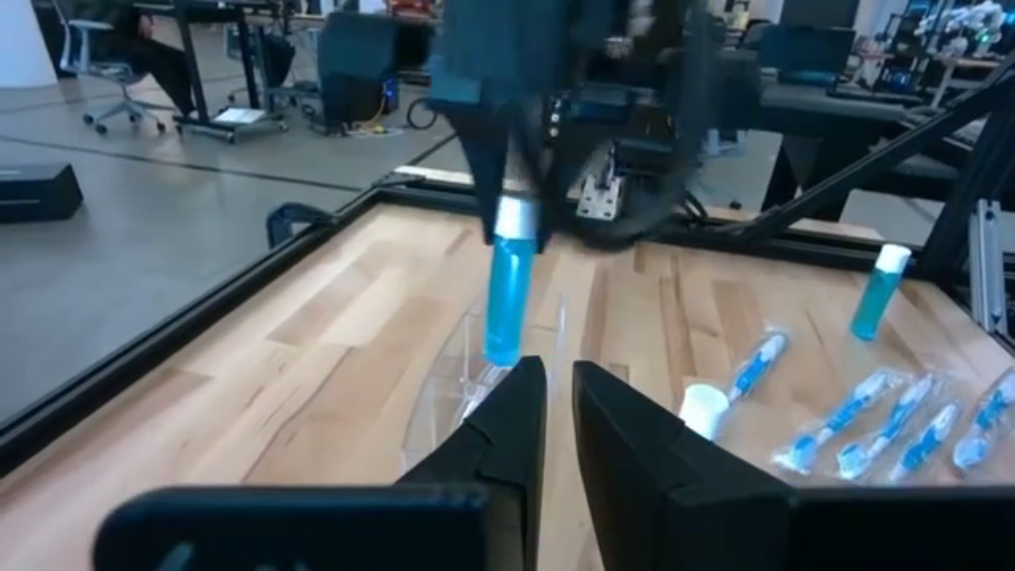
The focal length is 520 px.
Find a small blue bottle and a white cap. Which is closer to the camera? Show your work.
Small blue bottle: at (893, 259), depth ≈ 43.7 cm
White cap: at (706, 402), depth ≈ 26.6 cm
Comparison: 26.6 < 43.7
Closer to the camera: white cap
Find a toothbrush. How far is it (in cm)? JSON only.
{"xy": [858, 459], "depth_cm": 32.7}
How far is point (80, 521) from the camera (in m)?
0.243
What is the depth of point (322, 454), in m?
0.292
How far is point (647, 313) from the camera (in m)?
0.479
